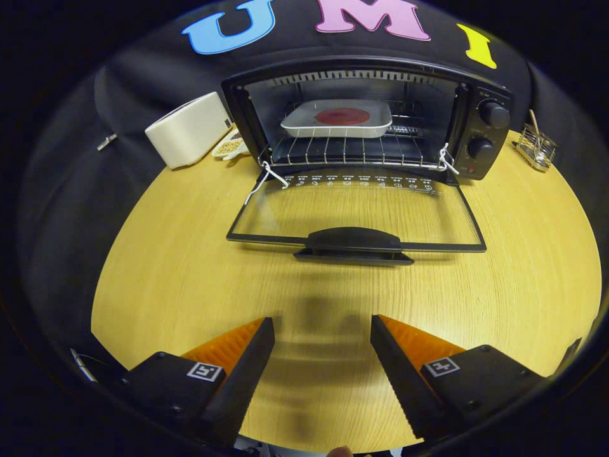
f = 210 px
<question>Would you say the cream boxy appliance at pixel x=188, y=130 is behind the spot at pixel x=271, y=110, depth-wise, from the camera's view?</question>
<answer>yes</answer>
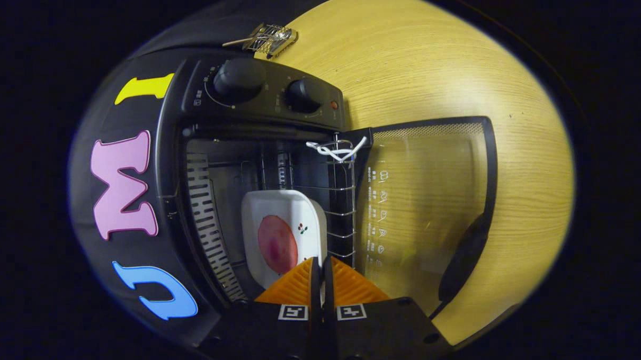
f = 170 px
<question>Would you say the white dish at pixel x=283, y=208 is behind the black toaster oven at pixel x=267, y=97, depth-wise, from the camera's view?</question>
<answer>yes</answer>
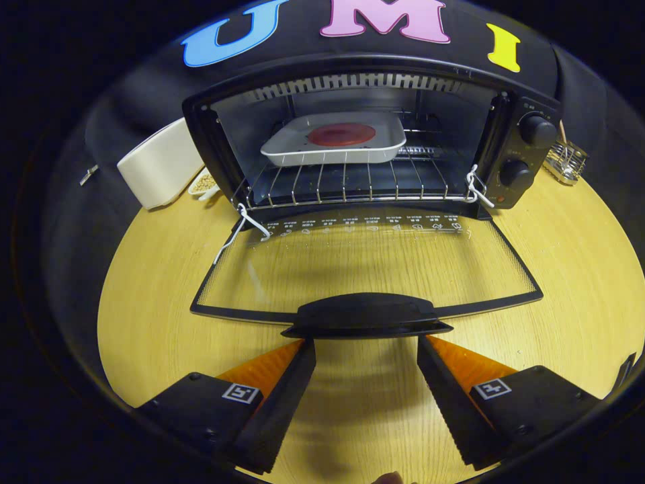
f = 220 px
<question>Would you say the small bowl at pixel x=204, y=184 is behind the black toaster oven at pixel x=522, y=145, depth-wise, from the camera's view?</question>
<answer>yes</answer>
